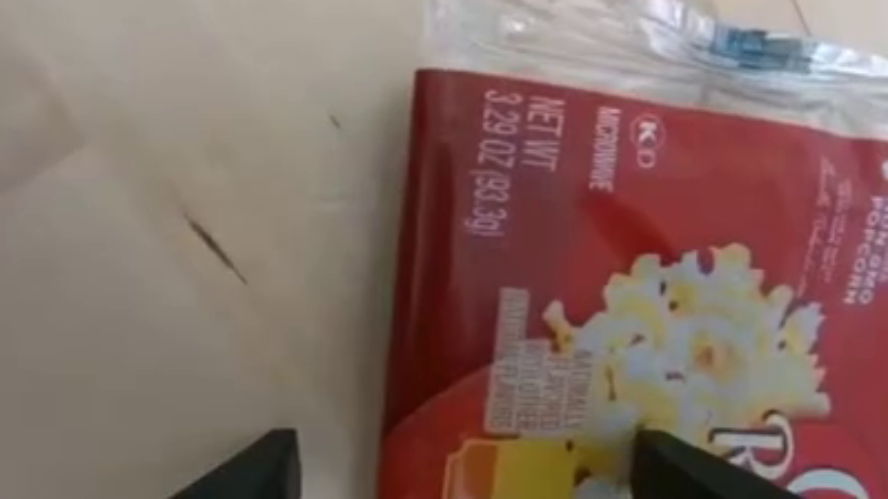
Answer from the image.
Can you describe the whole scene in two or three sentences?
A red packet of microwave popcorn in clear plastic wrap lies on a pale, wood-like surface with a few dark marks. The packet shows a picture of popped popcorn and white lettering, and it is turned sideways. Two dark gripper fingertips are visible at the bottom edge of the photo.
Relative to the gripper, how far over to the left or right is the bag at (702, 353)? No need to be exact.
Right by 3 centimetres
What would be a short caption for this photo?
Microwave popcorn packet on a pale surface
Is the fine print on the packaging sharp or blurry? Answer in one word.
Blurry
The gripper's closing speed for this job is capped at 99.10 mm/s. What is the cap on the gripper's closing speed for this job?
The gripper's closing speed is capped at 99.10 mm/s.
